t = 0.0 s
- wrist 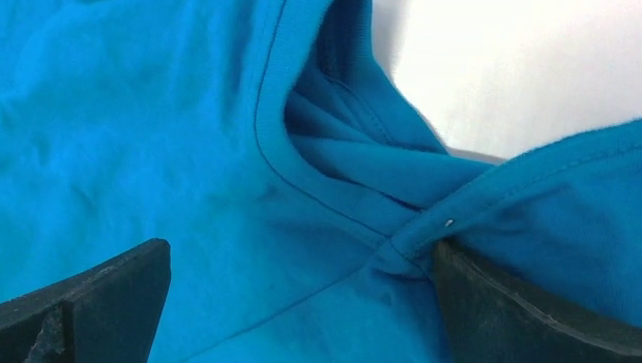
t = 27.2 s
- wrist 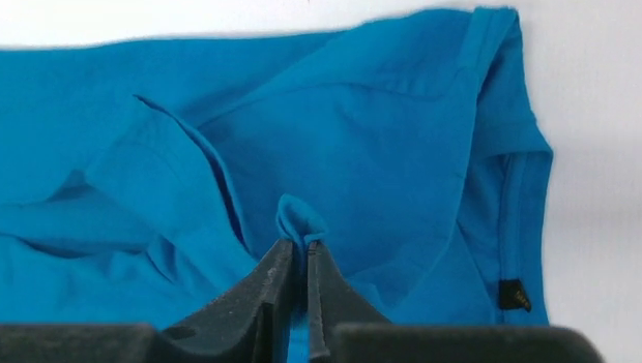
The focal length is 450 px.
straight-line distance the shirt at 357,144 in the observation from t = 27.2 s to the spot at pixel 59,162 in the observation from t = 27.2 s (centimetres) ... 18
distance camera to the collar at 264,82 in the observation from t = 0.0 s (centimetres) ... 14
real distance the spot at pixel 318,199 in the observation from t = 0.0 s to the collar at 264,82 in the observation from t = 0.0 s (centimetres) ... 4
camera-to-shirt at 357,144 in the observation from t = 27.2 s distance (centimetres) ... 25
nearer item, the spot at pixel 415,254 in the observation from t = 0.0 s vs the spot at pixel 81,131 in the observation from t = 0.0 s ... spot at pixel 415,254 in the observation from t = 0.0 s
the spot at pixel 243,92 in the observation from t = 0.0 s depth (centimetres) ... 15
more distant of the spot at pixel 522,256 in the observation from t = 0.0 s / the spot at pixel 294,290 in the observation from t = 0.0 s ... spot at pixel 294,290 in the observation from t = 0.0 s
